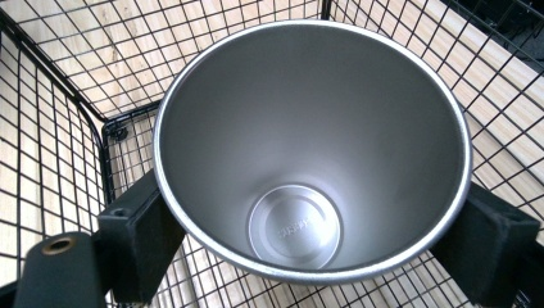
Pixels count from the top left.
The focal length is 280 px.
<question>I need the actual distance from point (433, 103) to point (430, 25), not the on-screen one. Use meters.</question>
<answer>Roughly 0.262 m in a straight line.</answer>
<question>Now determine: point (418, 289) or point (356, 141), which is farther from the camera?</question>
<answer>Point (418, 289) lies farther out.</answer>
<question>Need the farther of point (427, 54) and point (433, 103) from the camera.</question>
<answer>Point (427, 54) is farther.</answer>
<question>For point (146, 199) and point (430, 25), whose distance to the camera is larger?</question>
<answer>Point (430, 25) lies farther out.</answer>
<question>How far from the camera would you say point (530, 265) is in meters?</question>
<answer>0.058 m.</answer>
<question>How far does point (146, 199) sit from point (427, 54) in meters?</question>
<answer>It's about 0.276 m.</answer>
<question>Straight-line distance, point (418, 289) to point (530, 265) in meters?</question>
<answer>Best guess: 0.118 m.</answer>
